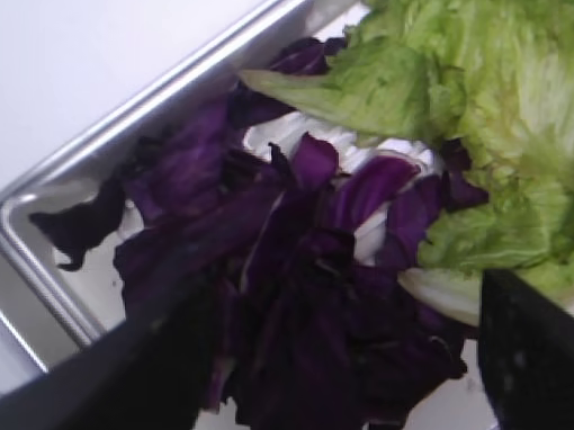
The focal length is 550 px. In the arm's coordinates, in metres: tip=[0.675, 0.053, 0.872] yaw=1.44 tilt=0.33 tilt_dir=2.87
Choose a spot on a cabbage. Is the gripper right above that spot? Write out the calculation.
Cabbage: pixel (310, 312)
Spot straight below the gripper: (337, 265)
Gap right in the picture ≈ -0.008 m
Gap up in the picture ≈ -0.015 m
Picture right, in the arm's axes = (cos(yaw), sin(yaw)) = (cos(1.44), sin(1.44)) = (0.130, 0.991)
Picture up, in the arm's axes = (-sin(yaw), cos(yaw)) = (-0.991, 0.130)
Move = gap right × picture right + gap up × picture up = -0.008 × (0.130, 0.991) + (-0.015) × (-0.991, 0.130) = (0.014, -0.010) m
Goal = tip + move = (0.675, 0.053) + (0.014, -0.010) = (0.689, 0.043) m
Distance to move = √(0.014² + (-0.010)²) = 0.017 m
Lined up (within 0.02 m)? 0.017 < 0.02, so yes
